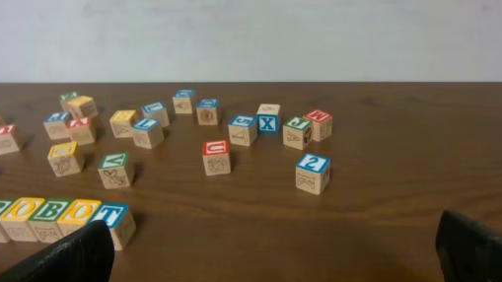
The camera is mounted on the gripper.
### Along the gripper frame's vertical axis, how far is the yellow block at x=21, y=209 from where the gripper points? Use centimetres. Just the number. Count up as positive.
-12.8

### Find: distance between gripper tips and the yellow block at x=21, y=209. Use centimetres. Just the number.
32.3

